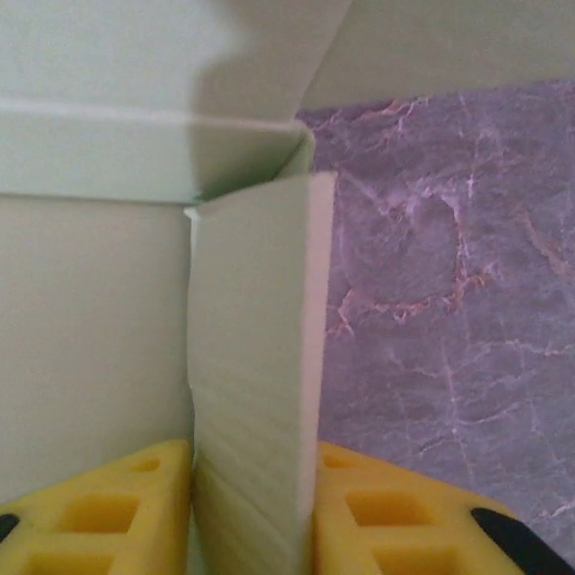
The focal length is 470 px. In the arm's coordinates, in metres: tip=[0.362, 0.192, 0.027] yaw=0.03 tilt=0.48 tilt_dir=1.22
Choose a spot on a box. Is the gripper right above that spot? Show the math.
Box: pixel (7, 359)
Where the gripper would land: (241, 459)
Offset right in the image ~ -0.045 m
Offset up in the image ~ 0.020 m
Image right, in the arm's axes = (cos(yaw), sin(yaw)) = (cos(0.03), sin(0.03)) = (1.000, 0.030)
Image up, in the arm's axes = (-sin(yaw), cos(yaw)) = (-0.030, 1.000)
Move = offset right * image right + offset up * image up = -0.045 * (1.000, 0.030) + 0.020 * (-0.030, 1.000) = (-0.046, 0.019) m
Target = tip + move = (0.362, 0.192) + (-0.046, 0.019) = (0.316, 0.211) m
Length of the move = sqrt((-0.046)**2 + 0.019**2) = 0.050 m
Lined up (within 0.02 m)? 0.050 >= 0.02, so no
